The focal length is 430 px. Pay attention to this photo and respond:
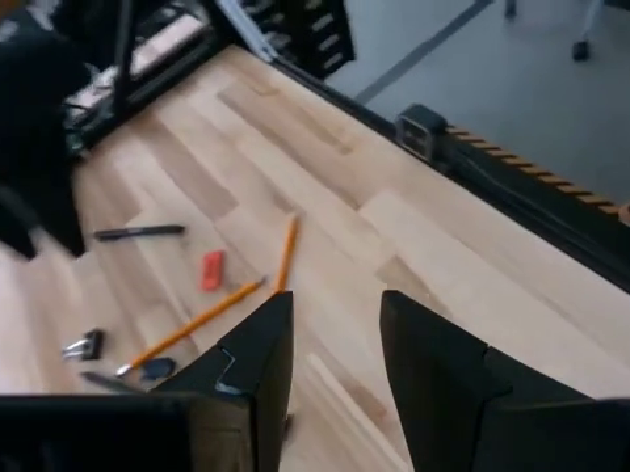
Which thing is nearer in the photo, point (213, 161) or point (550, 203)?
point (550, 203)

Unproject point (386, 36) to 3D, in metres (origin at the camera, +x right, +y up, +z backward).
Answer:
(0.352, 0.990, -2.110)

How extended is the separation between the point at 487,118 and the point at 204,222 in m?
1.461

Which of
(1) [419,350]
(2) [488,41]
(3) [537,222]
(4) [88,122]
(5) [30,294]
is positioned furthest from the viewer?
(2) [488,41]

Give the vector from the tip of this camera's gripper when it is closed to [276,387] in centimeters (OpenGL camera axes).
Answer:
(-1.5, -0.7, 3.3)

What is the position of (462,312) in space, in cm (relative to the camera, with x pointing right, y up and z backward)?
(13.6, -7.1, -39.5)

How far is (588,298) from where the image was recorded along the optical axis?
375 millimetres

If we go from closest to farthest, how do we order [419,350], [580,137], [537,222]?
[419,350]
[537,222]
[580,137]

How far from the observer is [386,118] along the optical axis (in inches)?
21.43

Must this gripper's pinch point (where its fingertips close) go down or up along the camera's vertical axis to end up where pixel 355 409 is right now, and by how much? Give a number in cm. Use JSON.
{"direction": "down", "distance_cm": 13.4}

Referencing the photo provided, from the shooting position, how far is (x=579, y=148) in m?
1.495

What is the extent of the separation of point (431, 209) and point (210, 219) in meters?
0.266

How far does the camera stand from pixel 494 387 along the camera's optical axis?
0.061 meters

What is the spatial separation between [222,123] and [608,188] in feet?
4.371

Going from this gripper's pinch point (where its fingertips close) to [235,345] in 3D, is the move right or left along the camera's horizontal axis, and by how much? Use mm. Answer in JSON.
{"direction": "left", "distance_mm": 22}

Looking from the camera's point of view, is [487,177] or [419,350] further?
[487,177]

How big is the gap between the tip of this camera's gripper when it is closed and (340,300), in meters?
0.325

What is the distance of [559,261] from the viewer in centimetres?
39.7

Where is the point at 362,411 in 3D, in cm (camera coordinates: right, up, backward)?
(4.2, -15.4, -37.3)

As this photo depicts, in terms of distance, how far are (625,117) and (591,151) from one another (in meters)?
0.195

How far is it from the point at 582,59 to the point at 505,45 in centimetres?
30.7

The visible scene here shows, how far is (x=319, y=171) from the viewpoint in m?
0.527

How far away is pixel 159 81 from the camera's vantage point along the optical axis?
70.6cm

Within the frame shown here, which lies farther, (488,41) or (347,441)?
(488,41)

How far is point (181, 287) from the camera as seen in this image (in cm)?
48.8

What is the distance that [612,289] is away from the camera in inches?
14.73

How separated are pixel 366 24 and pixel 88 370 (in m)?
2.209
